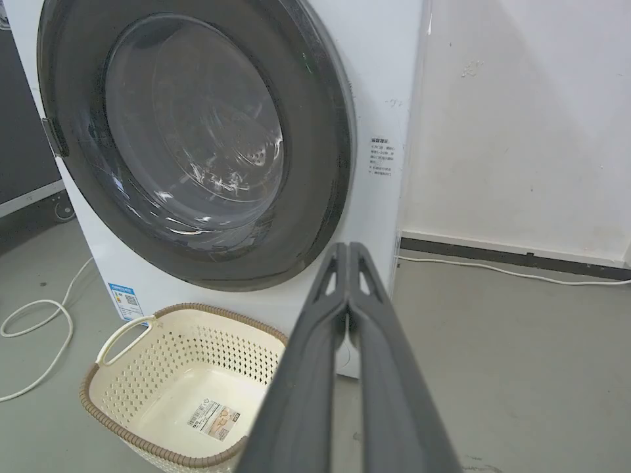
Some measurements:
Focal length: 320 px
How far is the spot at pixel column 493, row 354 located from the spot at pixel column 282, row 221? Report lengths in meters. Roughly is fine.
0.58 m
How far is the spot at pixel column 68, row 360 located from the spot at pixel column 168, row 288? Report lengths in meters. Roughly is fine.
0.30 m
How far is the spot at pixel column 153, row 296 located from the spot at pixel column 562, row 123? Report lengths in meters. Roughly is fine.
1.04 m
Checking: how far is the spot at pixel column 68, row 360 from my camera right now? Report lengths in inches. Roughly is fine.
29 in
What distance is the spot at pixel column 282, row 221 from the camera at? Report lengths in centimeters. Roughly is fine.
46 cm
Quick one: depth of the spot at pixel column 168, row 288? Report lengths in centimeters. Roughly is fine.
67 cm
